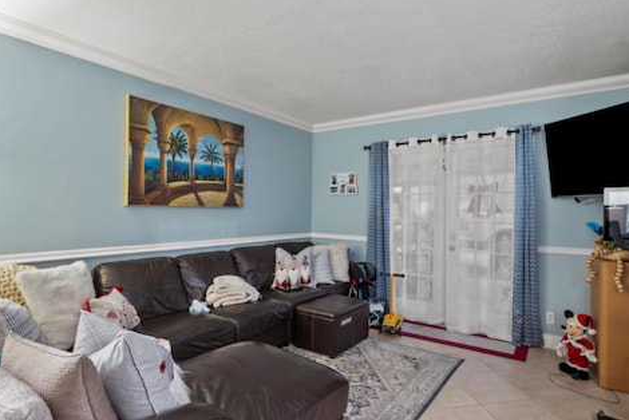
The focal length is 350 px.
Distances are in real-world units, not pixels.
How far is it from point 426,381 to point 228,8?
9.63 ft

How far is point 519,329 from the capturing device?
3212mm

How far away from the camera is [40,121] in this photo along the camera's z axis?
260 centimetres

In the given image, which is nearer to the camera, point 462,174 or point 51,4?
point 51,4

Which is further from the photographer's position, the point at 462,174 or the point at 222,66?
the point at 462,174

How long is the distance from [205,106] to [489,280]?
3411mm

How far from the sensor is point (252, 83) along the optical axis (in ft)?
11.2

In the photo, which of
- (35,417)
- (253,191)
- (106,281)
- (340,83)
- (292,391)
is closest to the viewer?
(35,417)

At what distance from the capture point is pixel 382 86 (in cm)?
335

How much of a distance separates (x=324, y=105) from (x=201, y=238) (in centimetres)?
201

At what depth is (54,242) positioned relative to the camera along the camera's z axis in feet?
8.76

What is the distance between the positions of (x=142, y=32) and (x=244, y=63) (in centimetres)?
76

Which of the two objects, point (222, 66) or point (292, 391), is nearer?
point (292, 391)

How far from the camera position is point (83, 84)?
9.20 feet

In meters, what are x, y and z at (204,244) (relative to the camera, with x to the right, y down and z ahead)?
(-1.12, 0.35, 3.63)

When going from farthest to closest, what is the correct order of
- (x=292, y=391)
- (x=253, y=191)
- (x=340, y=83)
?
(x=253, y=191)
(x=340, y=83)
(x=292, y=391)

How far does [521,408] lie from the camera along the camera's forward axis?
222cm

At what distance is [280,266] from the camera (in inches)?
147

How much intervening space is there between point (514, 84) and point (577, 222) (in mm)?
1431

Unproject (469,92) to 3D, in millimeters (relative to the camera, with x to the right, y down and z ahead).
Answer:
(1576, -1184, 3415)

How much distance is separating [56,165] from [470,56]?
10.6 ft

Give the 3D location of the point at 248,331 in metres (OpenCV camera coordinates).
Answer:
(-0.51, 0.96, 2.77)

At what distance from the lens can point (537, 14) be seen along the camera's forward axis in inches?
81.3
